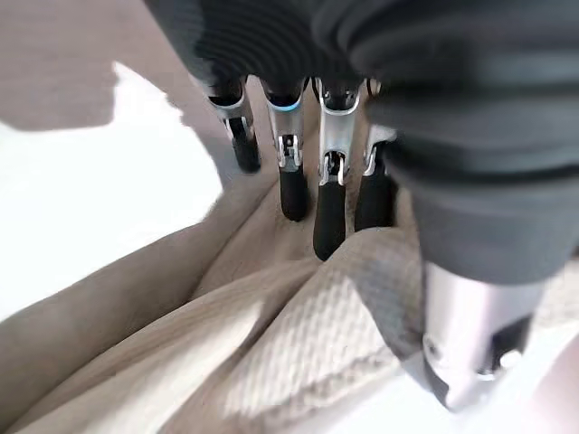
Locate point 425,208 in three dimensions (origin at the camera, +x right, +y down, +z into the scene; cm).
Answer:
(3.1, -0.6, 6.8)

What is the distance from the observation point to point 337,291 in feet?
0.353

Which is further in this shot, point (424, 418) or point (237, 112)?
point (237, 112)

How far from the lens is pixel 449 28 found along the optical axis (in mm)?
45

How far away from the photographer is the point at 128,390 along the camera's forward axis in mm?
109

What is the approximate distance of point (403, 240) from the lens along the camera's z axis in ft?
0.381

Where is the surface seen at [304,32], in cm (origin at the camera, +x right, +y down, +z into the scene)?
(0.2, -4.3, 6.2)

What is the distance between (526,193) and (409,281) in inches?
2.37

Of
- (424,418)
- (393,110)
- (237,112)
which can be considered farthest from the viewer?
(237,112)

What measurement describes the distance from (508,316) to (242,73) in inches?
3.75

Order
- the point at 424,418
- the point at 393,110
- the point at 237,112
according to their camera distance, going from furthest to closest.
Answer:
the point at 237,112, the point at 424,418, the point at 393,110

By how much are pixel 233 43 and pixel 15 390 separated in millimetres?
209

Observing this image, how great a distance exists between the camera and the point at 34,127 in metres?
0.152

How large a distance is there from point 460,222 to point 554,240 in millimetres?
18

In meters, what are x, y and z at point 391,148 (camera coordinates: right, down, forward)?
(0.025, -0.022, 0.074)

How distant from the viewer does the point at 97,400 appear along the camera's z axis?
11.1 cm

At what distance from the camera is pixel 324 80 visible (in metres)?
0.116

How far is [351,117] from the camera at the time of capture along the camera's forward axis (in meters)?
0.135

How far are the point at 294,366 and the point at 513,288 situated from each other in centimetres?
7.1

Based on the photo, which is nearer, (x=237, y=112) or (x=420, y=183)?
(x=420, y=183)

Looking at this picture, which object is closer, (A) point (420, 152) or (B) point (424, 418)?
(A) point (420, 152)

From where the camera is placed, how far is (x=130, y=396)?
10.7 centimetres
